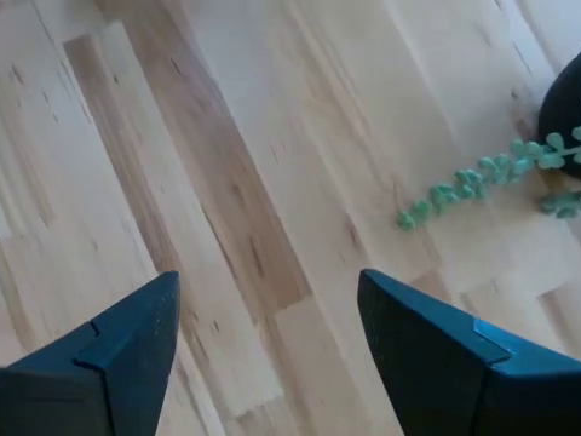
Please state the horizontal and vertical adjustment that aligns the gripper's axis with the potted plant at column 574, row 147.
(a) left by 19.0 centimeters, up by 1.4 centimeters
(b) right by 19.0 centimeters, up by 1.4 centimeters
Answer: (b) right by 19.0 centimeters, up by 1.4 centimeters
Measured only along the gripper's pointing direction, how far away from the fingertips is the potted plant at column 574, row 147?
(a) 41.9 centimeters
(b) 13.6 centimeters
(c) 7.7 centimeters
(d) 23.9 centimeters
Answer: (b) 13.6 centimeters
